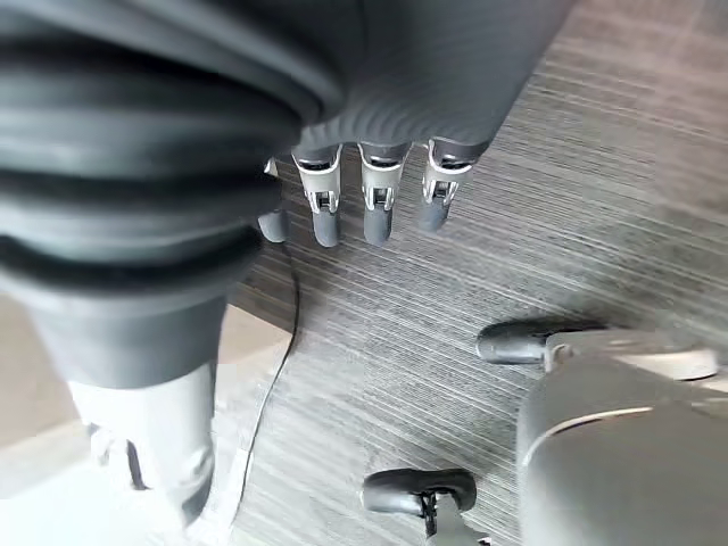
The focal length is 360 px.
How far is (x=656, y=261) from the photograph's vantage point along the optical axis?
1.738ft

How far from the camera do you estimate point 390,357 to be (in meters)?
0.680

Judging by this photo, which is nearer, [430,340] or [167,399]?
[167,399]

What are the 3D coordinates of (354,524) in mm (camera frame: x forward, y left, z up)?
(750, -17, -488)

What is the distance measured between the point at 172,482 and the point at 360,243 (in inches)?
23.17

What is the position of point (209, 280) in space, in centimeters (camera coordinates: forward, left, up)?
(6.2, 2.4, 0.2)

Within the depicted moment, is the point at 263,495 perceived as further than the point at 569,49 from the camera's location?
Yes

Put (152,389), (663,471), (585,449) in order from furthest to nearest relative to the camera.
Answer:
1. (585,449)
2. (663,471)
3. (152,389)

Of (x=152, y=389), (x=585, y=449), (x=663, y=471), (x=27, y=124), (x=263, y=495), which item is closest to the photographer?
(x=27, y=124)

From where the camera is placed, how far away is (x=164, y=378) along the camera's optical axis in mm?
73

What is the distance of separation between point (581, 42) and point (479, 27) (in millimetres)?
634

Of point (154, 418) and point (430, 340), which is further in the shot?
point (430, 340)

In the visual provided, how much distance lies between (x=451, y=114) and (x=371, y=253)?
0.568m

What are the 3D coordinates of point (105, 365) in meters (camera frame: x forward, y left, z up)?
(0.067, 0.045, -0.014)

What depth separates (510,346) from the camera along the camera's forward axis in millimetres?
564

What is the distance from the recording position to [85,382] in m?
0.070

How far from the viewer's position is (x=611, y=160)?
0.530 metres

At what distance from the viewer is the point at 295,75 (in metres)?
0.055

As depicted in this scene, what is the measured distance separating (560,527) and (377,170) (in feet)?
0.519

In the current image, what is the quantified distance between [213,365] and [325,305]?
620 millimetres

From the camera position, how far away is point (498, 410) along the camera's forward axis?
0.629 m

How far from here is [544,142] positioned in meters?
0.556

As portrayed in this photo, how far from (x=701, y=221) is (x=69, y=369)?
2.365 ft
